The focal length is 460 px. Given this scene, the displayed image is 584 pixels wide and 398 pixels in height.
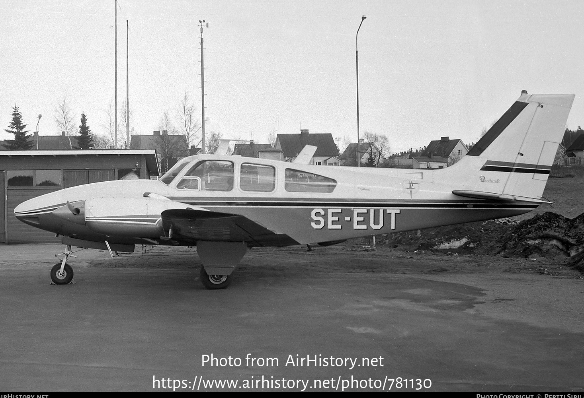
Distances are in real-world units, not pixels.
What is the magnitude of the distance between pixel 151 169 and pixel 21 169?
5.20m

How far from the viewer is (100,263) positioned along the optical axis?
469 inches

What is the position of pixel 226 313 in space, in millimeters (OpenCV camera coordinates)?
(-976, 1708, 6778)

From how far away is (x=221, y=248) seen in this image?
8532 mm

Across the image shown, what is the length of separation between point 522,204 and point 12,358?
9096 millimetres

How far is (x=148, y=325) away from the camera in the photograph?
610cm

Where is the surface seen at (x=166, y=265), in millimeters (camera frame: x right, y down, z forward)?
(-3222, 1698, 11728)

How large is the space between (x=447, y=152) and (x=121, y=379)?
75727 millimetres

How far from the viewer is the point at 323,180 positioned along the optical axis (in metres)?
9.16

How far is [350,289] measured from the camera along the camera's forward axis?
8.48 m

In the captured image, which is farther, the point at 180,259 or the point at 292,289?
the point at 180,259

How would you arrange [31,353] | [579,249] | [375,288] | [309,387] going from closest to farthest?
[309,387], [31,353], [375,288], [579,249]

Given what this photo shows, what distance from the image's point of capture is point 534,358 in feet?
15.5

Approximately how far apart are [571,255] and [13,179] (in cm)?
1910

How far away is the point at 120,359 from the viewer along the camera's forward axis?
4744 mm

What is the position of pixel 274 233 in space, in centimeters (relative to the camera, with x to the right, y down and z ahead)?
(-33, 67, 888)

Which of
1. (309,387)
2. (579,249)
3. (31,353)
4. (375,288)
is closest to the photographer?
(309,387)

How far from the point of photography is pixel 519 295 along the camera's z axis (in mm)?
7648

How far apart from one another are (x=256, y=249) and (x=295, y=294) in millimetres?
7023

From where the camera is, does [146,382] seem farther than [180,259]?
No

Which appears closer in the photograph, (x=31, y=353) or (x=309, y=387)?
(x=309, y=387)

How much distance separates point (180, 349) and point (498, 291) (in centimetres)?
570

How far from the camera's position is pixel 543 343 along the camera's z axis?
5.20 m
